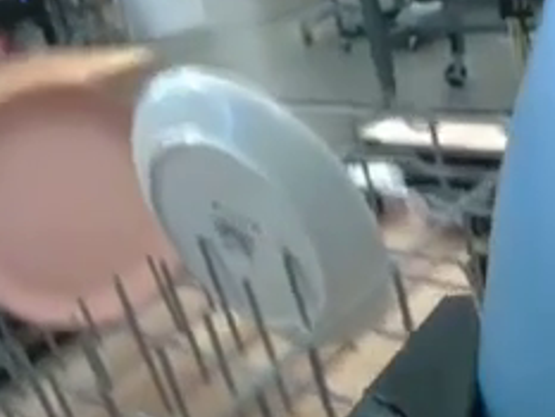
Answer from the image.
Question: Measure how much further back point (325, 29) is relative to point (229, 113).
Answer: 15.5 feet

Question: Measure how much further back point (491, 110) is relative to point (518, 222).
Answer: 10.3 feet

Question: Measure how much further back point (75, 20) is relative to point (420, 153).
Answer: 7.7 feet

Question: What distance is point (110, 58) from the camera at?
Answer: 7.7 feet

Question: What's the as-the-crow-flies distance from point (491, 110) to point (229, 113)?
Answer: 9.7 feet

